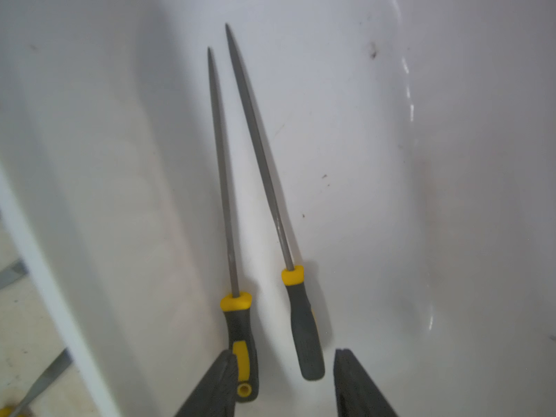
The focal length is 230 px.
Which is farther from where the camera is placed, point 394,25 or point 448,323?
point 448,323

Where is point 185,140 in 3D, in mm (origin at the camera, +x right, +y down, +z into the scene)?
(-45, -31, 118)

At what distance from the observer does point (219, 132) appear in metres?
0.12

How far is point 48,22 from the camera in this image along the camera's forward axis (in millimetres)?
69

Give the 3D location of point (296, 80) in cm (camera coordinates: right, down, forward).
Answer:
(0.9, -5.9, 11.7)

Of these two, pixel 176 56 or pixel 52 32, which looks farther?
pixel 176 56

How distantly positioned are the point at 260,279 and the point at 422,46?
138mm

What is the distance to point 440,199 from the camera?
12.3 cm

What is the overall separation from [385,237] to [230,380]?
100mm

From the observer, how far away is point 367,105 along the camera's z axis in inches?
4.68

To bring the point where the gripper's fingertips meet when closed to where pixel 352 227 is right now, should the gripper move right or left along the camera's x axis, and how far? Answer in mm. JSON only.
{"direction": "right", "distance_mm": 37}

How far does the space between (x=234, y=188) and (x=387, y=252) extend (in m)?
0.09

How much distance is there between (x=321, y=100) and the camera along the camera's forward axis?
0.12 m

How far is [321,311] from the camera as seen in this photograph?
0.444ft

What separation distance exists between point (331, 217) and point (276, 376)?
9.6 centimetres

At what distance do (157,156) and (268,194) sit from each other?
0.174 ft

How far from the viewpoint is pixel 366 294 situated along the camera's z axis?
0.14 meters

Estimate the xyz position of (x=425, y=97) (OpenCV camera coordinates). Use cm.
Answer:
(7.5, -5.2, 11.7)

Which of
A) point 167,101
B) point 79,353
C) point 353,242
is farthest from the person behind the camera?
point 353,242

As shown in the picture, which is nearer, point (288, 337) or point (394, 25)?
point (394, 25)

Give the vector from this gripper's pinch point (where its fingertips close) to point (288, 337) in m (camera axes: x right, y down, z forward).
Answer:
(0.002, 0.018, 0.044)

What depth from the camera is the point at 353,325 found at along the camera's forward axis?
137 mm

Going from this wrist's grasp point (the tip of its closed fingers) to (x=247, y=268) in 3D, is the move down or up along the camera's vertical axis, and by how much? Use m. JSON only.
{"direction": "up", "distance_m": 0.023}

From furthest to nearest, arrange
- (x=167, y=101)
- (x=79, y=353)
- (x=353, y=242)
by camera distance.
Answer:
(x=353, y=242) > (x=167, y=101) > (x=79, y=353)

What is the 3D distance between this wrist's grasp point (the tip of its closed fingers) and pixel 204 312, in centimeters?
4.7

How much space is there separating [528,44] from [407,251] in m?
0.09

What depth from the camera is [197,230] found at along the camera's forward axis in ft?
0.40
